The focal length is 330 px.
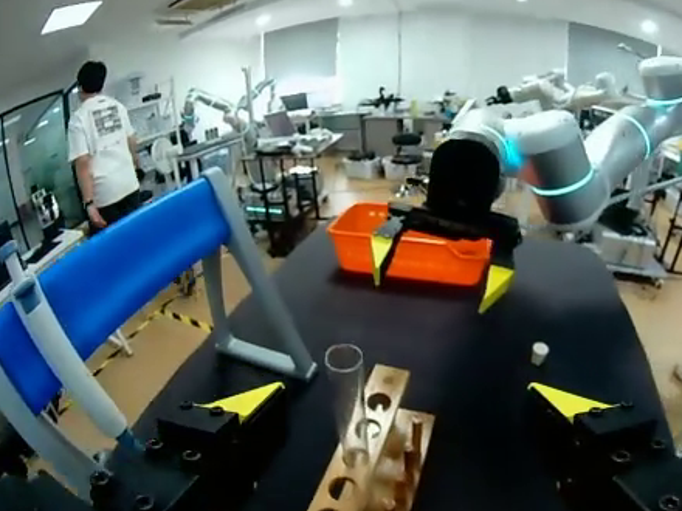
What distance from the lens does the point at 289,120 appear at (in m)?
2.336

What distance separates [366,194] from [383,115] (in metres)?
1.264

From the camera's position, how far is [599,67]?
320.8cm

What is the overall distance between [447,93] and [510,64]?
4.410 feet

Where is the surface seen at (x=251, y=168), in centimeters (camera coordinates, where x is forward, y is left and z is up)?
(275.5, 80.0, 75.9)

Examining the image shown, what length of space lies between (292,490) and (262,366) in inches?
7.34

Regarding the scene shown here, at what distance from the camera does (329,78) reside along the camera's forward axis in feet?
16.743

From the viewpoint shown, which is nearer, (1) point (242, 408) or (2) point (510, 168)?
(1) point (242, 408)

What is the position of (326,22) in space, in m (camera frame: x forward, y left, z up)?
(4.619, 0.455, 3.970)

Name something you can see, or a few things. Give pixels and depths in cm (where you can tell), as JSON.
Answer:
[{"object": "blue stand", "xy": [126, 276], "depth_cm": 22.6}, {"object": "pipette", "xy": [64, 353]}]

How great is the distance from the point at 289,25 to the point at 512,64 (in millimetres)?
3845

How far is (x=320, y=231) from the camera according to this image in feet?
2.659

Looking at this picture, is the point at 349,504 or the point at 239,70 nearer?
the point at 349,504

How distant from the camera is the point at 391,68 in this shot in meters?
4.605

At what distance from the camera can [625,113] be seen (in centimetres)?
37.1

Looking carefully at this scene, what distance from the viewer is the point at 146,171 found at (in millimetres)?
3719

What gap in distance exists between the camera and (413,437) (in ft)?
0.904

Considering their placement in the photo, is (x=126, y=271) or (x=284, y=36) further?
(x=284, y=36)
